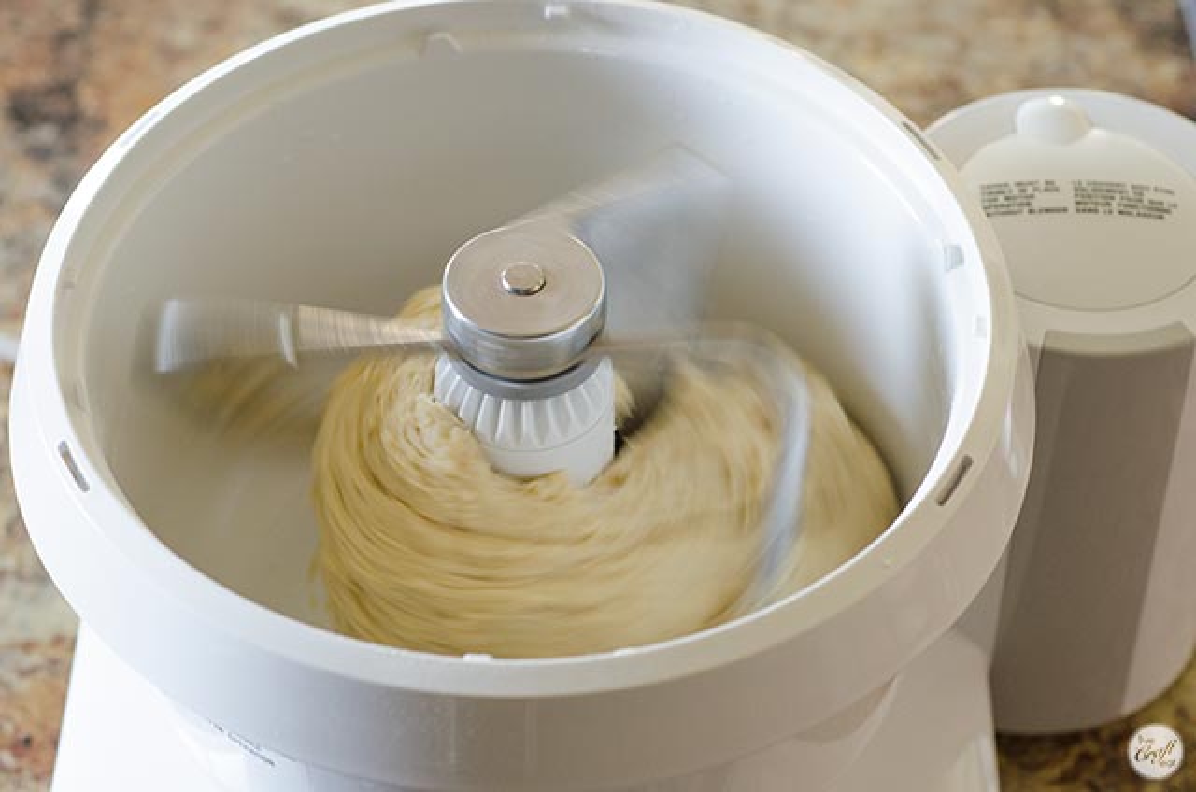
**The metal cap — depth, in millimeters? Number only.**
691

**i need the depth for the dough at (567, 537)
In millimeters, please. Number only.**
708

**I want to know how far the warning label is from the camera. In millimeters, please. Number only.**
790

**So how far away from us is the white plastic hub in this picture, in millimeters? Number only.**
713

